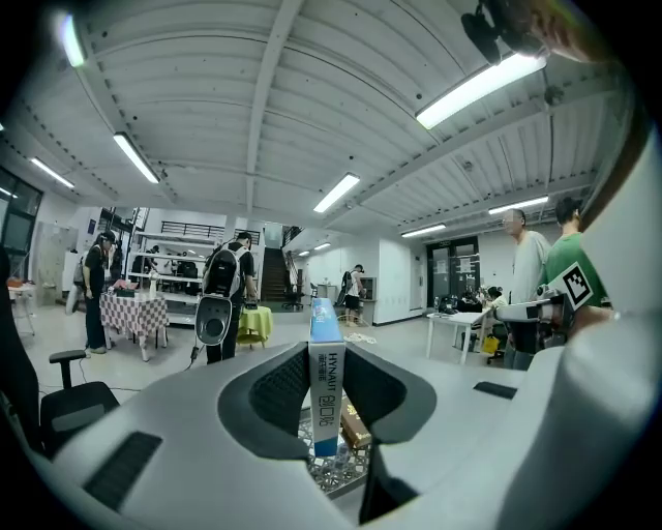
closest to lens, the point at [318, 291] or the point at [391, 285] = The point at [391, 285]
viewer distance to the point at [375, 285] = 3.8 m
the point at [391, 285] distance from the point at [396, 251] = 1.0 m
the point at [243, 213] depth value = 3.2 m
